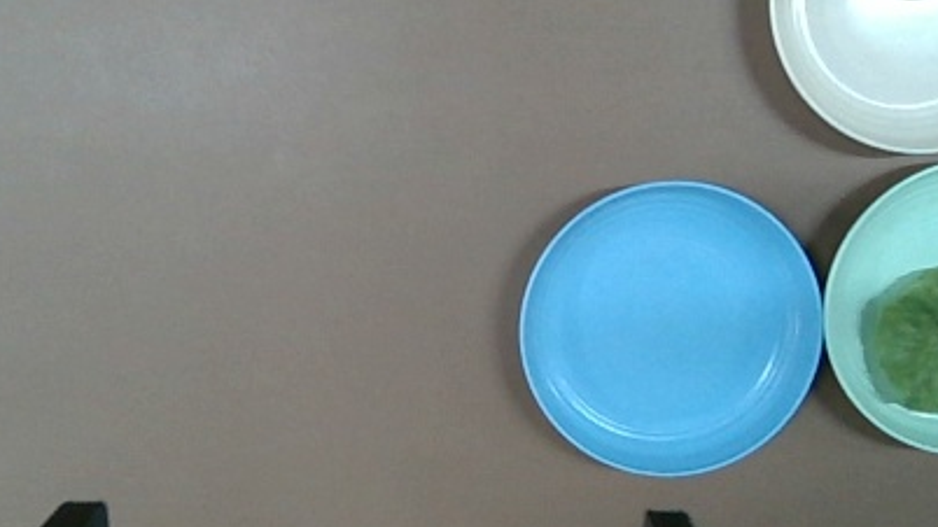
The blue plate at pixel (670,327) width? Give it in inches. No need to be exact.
8
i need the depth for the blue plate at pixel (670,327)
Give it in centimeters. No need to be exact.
61
